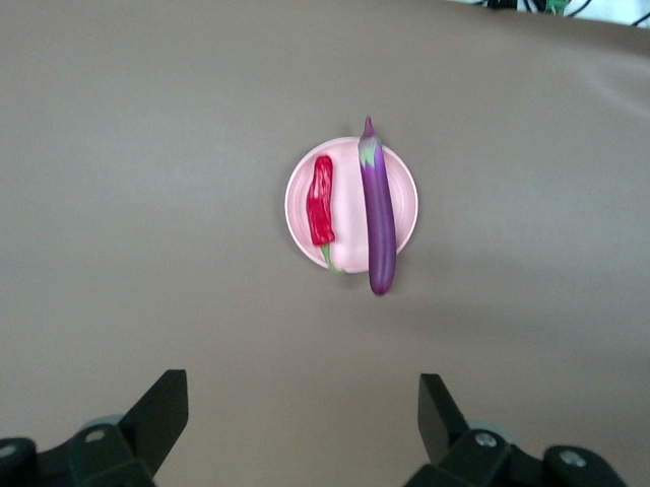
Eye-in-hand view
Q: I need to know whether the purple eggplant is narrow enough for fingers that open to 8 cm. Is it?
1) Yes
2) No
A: 1) Yes
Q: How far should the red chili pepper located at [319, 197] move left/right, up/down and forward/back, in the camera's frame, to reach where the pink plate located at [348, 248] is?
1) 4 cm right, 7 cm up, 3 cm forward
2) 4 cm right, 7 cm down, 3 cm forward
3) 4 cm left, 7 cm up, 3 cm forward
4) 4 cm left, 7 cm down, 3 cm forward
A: 2) 4 cm right, 7 cm down, 3 cm forward
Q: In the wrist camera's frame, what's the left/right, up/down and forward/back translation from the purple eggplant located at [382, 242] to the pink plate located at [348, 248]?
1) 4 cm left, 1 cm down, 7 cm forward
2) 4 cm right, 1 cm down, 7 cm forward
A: 1) 4 cm left, 1 cm down, 7 cm forward
